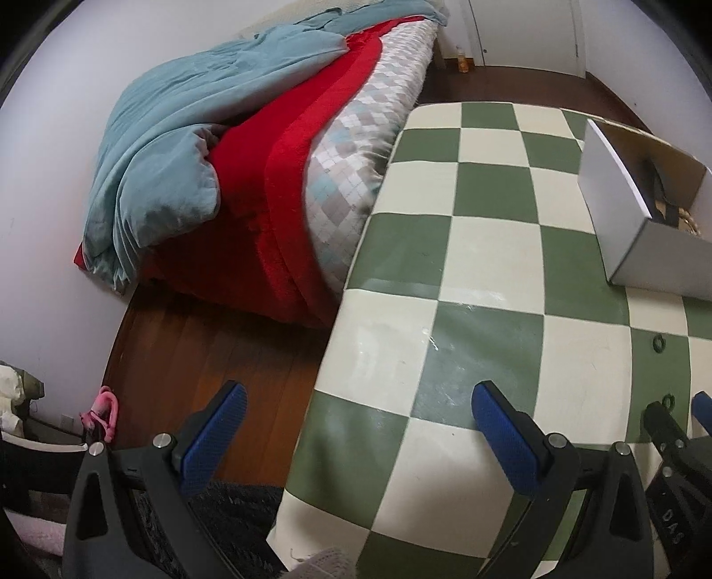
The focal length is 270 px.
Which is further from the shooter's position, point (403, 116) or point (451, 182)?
point (403, 116)

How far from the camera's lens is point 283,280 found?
388mm

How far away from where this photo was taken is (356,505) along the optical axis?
0.441 ft

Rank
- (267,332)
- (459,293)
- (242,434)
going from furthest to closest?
(267,332) > (242,434) > (459,293)

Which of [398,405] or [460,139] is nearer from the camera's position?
[398,405]

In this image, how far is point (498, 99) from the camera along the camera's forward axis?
101.4cm

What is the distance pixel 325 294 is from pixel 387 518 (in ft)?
1.004

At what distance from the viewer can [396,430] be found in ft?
0.495

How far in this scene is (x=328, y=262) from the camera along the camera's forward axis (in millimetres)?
333

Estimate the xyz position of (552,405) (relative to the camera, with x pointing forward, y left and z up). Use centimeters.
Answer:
(12.3, -11.5, -6.1)

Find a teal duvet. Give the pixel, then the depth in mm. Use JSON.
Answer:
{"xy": [187, 147], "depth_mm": 277}

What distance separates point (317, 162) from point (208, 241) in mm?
236

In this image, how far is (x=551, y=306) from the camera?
149 millimetres

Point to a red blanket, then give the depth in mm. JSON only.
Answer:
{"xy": [289, 200], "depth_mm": 289}

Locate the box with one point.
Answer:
(623, 200)

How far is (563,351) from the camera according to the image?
13.4cm

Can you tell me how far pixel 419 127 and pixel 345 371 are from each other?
12.01 inches

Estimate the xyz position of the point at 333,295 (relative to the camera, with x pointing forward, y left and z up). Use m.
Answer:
(0.389, 0.035, 0.009)

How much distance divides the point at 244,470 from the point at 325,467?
653 millimetres

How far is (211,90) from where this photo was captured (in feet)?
1.139
